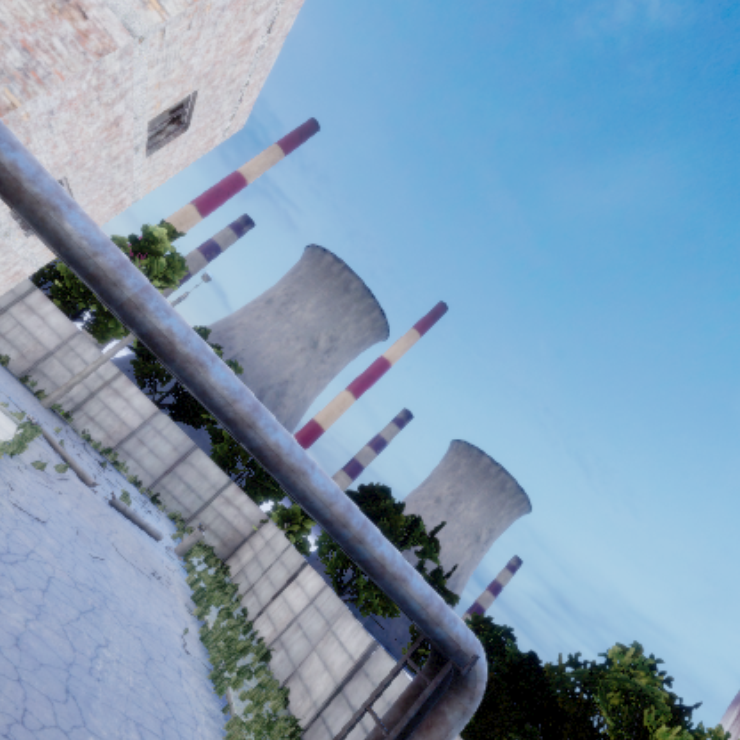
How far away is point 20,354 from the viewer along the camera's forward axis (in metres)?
30.7

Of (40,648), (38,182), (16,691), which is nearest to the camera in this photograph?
(38,182)

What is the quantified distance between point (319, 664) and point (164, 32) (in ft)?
64.0

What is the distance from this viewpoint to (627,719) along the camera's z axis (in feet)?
49.0

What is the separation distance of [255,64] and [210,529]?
26.7m

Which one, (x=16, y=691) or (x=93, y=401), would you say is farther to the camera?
(x=93, y=401)

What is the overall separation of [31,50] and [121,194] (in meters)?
8.61

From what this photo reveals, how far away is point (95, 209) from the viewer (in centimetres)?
1653

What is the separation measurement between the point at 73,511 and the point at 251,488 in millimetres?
19670

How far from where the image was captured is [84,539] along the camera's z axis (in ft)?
57.2

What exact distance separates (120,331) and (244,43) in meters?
25.4

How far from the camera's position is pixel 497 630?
2394 cm

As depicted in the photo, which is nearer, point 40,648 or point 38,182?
point 38,182

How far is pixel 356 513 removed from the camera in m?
8.51

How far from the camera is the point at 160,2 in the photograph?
31.0ft

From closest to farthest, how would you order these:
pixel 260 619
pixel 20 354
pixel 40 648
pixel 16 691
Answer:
pixel 16 691, pixel 40 648, pixel 260 619, pixel 20 354

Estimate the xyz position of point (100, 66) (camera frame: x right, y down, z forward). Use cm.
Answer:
(-412, -467, 936)

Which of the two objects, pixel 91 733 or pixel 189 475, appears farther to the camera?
pixel 189 475

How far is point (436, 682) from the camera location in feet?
30.0

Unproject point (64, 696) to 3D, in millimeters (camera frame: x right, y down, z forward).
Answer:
(-5075, 5518, 9841)

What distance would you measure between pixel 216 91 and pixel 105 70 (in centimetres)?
542

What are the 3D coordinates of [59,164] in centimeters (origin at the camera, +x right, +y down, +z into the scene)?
(-599, -398, 1181)

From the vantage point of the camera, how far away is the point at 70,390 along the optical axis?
30065 mm
